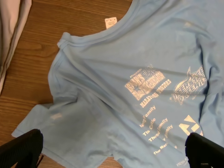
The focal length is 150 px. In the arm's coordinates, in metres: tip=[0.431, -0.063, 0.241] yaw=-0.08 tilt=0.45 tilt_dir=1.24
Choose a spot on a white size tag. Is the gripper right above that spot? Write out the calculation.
White size tag: at (111, 21)
Going straight down, the gripper lands at: (101, 97)
Offset right in the image ≈ 0.019 m
Offset up in the image ≈ 0.167 m
Image right, in the arm's axes = (cos(yaw), sin(yaw)) = (cos(-0.08), sin(-0.08)) = (0.997, -0.080)
Image up, in the arm's axes = (-sin(yaw), cos(yaw)) = (0.080, 0.997)
Move = offset right · image right + offset up · image up = 0.019 · (0.997, -0.080) + 0.167 · (0.080, 0.997) = (0.032, 0.165) m
New position = tip + move = (0.431, -0.063) + (0.032, 0.165) = (0.463, 0.102) m
Distance to move = √(0.032² + 0.165²) = 0.168 m
Lined up (within 0.02 m)? 0.168 ≥ 0.02, so no
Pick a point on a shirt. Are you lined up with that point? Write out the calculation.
Shirt: at (152, 78)
Going straight down, the gripper lands at: (101, 97)
Offset right in the image ≈ 0.114 m
Offset up in the image ≈ 0.042 m
Image right, in the arm's axes = (cos(yaw), sin(yaw)) = (cos(-0.08), sin(-0.08)) = (0.997, -0.080)
Image up, in the arm's axes = (-sin(yaw), cos(yaw)) = (0.080, 0.997)
Move = offset right · image right + offset up · image up = 0.114 · (0.997, -0.080) + 0.042 · (0.080, 0.997) = (0.117, 0.033) m
New position = tip + move = (0.431, -0.063) + (0.117, 0.033) = (0.548, -0.030) m
Distance to move = √(0.117² + 0.033²) = 0.122 m
Lined up (within 0.02 m)? 0.122 ≥ 0.02, so no
